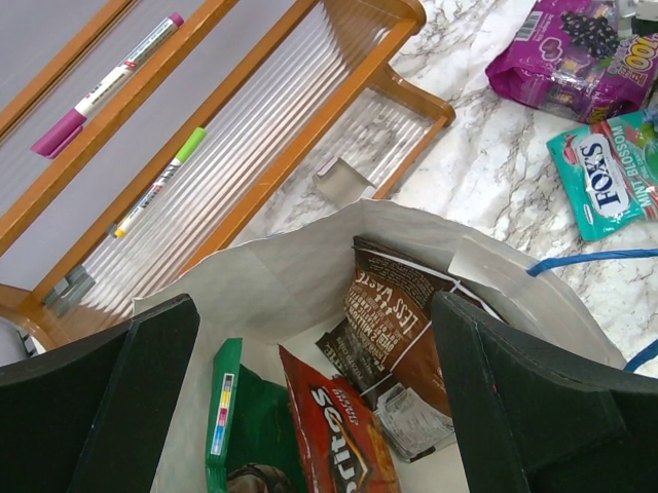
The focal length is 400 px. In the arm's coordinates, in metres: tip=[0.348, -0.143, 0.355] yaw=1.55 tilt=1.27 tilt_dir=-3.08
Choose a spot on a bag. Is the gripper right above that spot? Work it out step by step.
Bag: pixel (272, 292)
Spot straight below the gripper: (387, 366)
Offset right in the image ≈ -0.079 m
Offset up in the image ≈ 0.052 m
Image right, in the arm's axes = (cos(yaw), sin(yaw)) = (cos(1.55), sin(1.55)) = (0.021, 1.000)
Image up, in the arm's axes = (-sin(yaw), cos(yaw)) = (-1.000, 0.021)
Move = offset right * image right + offset up * image up = -0.079 * (0.021, 1.000) + 0.052 * (-1.000, 0.021) = (-0.054, -0.078) m
Target = tip + move = (0.348, -0.143) + (-0.054, -0.078) = (0.294, -0.221) m
Length of the move = sqrt((-0.054)^2 + (-0.078)^2) = 0.095 m
Lined up (within 0.02 m)? 0.095 >= 0.02, so no
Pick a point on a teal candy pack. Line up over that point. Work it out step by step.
Teal candy pack: pixel (607, 159)
Spot straight below the gripper: (387, 366)
Offset right in the image ≈ 0.249 m
Offset up in the image ≈ 0.220 m
Image right, in the arm's axes = (cos(yaw), sin(yaw)) = (cos(1.55), sin(1.55)) = (0.021, 1.000)
Image up, in the arm's axes = (-sin(yaw), cos(yaw)) = (-1.000, 0.021)
Move = offset right * image right + offset up * image up = 0.249 * (0.021, 1.000) + 0.220 * (-1.000, 0.021) = (-0.215, 0.254) m
Target = tip + move = (0.348, -0.143) + (-0.215, 0.254) = (0.133, 0.111) m
Length of the move = sqrt((-0.215)^2 + 0.254^2) = 0.333 m
Lined up before the move (within 0.02 m)? 0.333 >= 0.02, so no
